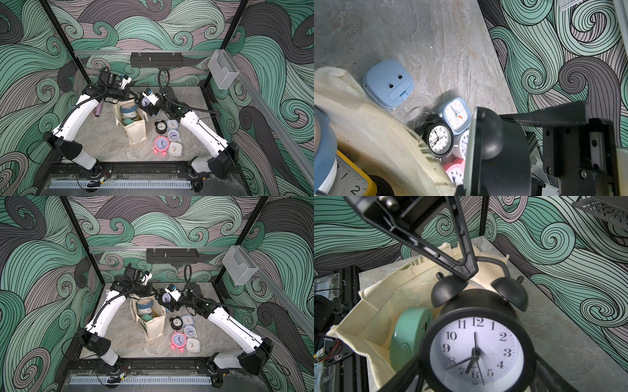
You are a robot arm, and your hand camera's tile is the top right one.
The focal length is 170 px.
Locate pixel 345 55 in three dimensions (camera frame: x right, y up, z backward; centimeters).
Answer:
(-26.6, 8.4, -35.0)

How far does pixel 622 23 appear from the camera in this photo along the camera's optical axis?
484mm

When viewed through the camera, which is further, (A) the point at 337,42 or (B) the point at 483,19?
(B) the point at 483,19

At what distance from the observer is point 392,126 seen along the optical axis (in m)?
0.160

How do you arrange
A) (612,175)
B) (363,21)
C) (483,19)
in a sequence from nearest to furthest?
(612,175), (363,21), (483,19)

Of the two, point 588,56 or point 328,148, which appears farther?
point 588,56

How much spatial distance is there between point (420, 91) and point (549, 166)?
1.167ft

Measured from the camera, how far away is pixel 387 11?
0.427 metres

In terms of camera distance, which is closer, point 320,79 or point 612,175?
point 320,79

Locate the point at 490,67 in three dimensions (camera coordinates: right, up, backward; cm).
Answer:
(7.6, 11.3, -67.4)

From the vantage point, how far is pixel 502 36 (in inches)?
29.94

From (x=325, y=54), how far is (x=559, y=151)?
0.436 m

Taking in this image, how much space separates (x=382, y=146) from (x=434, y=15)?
1.423 feet

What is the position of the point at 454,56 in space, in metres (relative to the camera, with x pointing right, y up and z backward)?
(-0.055, 0.129, -0.556)

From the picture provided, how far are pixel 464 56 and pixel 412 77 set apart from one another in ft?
0.699

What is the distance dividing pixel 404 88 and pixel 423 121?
9.5 centimetres

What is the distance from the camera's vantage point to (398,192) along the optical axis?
0.313m

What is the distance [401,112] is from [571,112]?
0.367 metres

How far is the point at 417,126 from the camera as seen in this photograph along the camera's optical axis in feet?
1.413

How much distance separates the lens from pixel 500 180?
0.112m

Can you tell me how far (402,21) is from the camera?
1.481ft

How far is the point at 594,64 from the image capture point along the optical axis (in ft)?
1.938

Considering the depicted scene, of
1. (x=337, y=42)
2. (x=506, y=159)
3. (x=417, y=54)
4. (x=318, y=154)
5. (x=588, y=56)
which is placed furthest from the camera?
(x=588, y=56)
